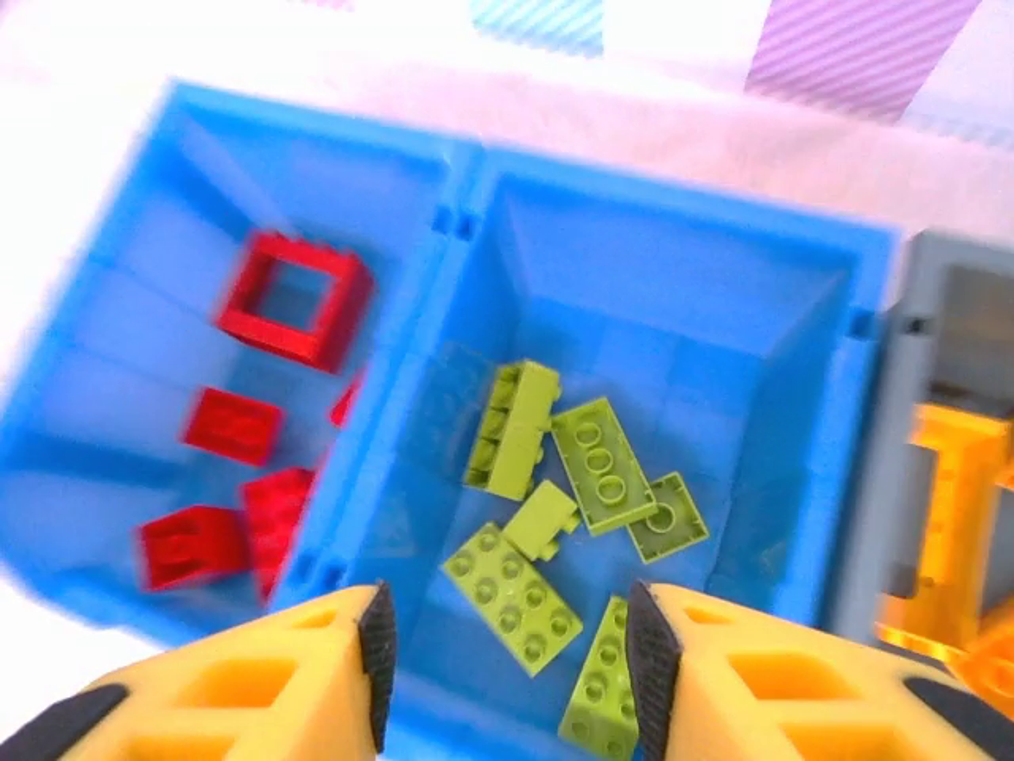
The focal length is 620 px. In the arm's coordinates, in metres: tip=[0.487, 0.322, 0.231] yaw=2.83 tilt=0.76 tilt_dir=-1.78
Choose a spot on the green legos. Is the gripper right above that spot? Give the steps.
Green legos: pixel (602, 460)
Going straight down, the gripper lands at: (554, 588)
Offset right in the picture ≈ 0.025 m
Offset up in the picture ≈ 0.057 m
Picture right, in the arm's axes = (cos(yaw), sin(yaw)) = (cos(2.83), sin(2.83)) = (-0.952, 0.307)
Picture up, in the arm's axes = (-sin(yaw), cos(yaw)) = (-0.307, -0.952)
Move = offset right × picture right + offset up × picture up = 0.025 × (-0.952, 0.307) + 0.057 × (-0.307, -0.952) = (-0.041, -0.047) m
New position = tip + move = (0.487, 0.322) + (-0.041, -0.047) = (0.446, 0.275) m
Length of the move = √((-0.041)² + (-0.047)²) = 0.062 m
Lined up (within 0.02 m)? 0.062 ≥ 0.02, so no
